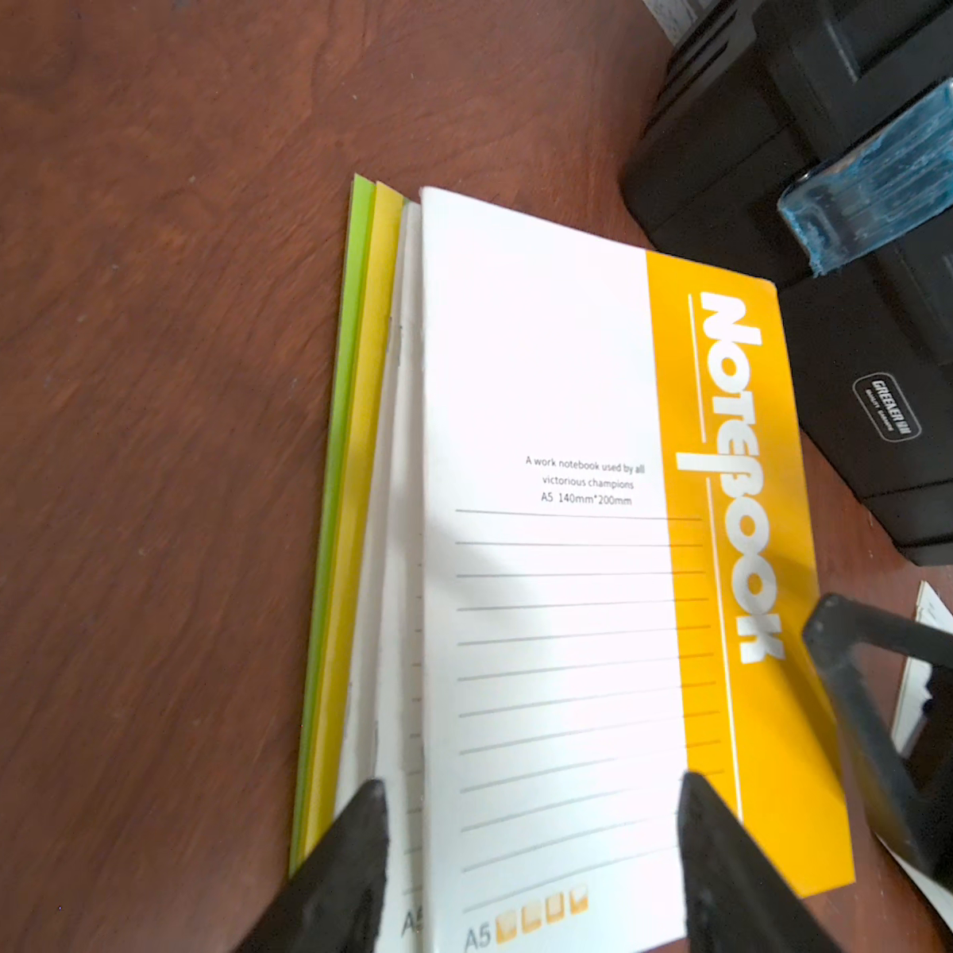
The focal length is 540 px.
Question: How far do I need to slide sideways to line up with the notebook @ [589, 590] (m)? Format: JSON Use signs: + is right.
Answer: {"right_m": 0.016}

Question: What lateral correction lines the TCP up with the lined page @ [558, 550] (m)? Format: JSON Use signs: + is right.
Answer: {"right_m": 0.006}

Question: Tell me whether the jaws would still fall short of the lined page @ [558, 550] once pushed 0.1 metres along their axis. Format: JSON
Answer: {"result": false}

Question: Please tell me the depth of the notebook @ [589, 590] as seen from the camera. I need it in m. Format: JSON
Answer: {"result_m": 0.175}

